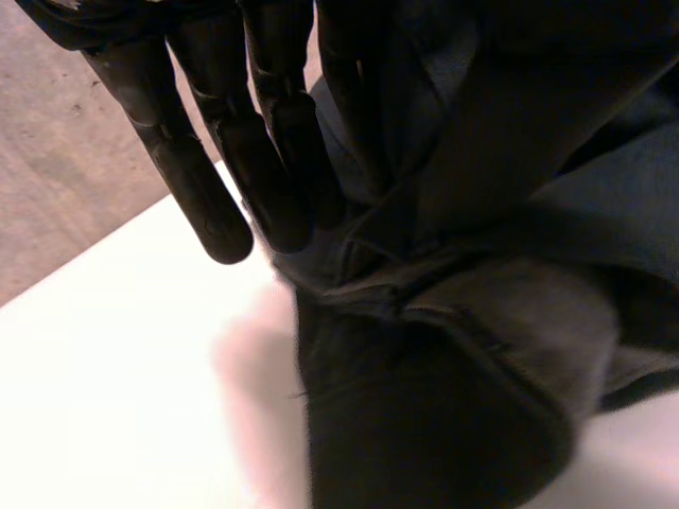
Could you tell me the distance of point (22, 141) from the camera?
500 millimetres

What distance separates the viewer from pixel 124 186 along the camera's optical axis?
57.5cm

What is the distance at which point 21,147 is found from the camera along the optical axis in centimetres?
50.0

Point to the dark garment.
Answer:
(446,371)

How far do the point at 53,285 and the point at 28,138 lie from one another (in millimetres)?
184

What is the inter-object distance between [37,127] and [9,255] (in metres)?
0.160

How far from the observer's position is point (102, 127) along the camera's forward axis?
551 mm

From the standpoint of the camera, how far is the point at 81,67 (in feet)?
1.733

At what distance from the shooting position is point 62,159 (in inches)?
20.71

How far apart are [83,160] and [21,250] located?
13.5cm

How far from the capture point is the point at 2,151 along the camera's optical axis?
1.603 feet

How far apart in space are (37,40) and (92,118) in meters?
0.098

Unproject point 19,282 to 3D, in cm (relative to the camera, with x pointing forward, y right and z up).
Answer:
(51.3, -39.9, -3.0)

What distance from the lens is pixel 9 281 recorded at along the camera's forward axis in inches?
19.92

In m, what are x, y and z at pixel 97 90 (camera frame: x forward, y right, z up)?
(0.542, -0.319, 0.220)
